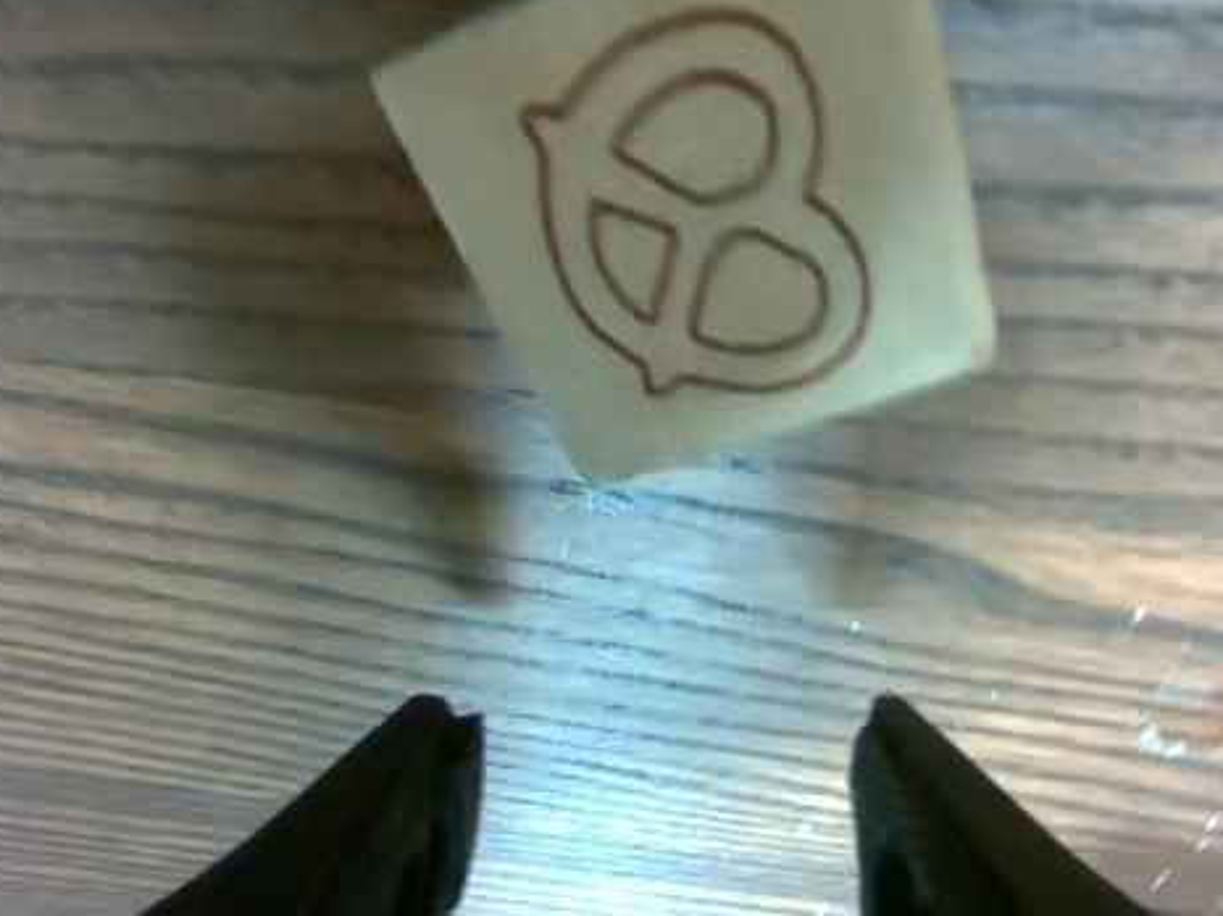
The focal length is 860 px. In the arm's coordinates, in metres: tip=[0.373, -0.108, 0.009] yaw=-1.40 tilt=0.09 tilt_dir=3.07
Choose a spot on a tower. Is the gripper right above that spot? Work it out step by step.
Tower: at (687, 209)
Going straight down, the gripper lands at: (632, 636)
Gap right in the image ~ 0.004 m
Gap up in the image ~ 0.063 m
Image right, in the arm's axes = (cos(yaw), sin(yaw)) = (cos(-1.40), sin(-1.40)) = (0.170, -0.985)
Image up, in the arm's axes = (-sin(yaw), cos(yaw)) = (0.985, 0.170)
Move = gap right * image right + gap up * image up = 0.004 * (0.170, -0.985) + 0.063 * (0.985, 0.170) = (0.063, 0.007) m
Target = tip + move = (0.373, -0.108) + (0.063, 0.007) = (0.436, -0.101) m
Distance to move = sqrt(0.063**2 + 0.007**2) = 0.063 m
Lined up (within 0.02 m)? 0.063 >= 0.02, so no
